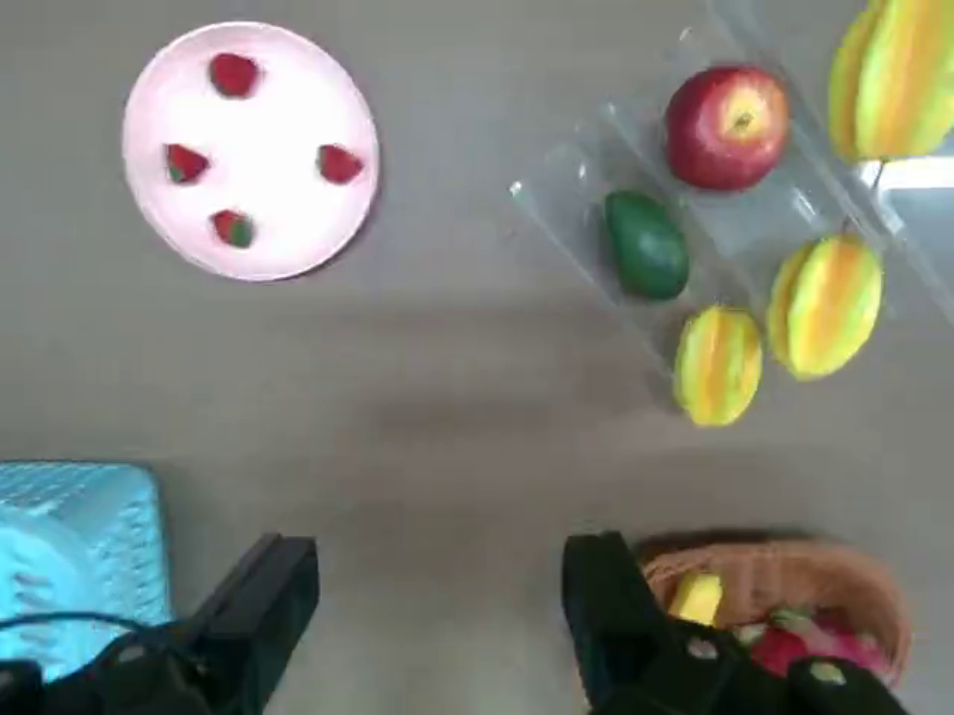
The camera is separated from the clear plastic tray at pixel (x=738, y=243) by 53.6 cm.
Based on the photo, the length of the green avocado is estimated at 8.6 cm.
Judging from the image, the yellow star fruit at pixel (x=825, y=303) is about 10.6 cm long.
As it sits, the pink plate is 2.0 cm tall.
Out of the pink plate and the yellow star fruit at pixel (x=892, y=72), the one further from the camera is the pink plate.
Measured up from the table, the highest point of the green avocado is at 8.7 cm.
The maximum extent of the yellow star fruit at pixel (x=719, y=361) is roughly 10.0 cm.
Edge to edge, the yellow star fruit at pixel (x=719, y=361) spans 7.1 cm.
